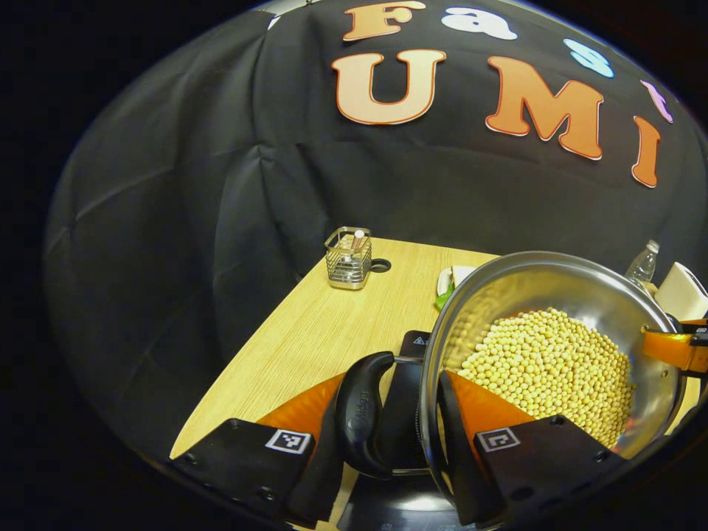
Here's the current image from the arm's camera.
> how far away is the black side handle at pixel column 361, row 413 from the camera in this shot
About 8.8 centimetres.
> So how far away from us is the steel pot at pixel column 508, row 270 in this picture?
About 16.9 centimetres.
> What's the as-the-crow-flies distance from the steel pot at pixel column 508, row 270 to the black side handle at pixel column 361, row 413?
About 17.0 centimetres.
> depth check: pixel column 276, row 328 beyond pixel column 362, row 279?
No.
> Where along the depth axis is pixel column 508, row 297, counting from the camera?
About 18.5 centimetres.
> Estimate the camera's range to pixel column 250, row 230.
About 62.8 centimetres.
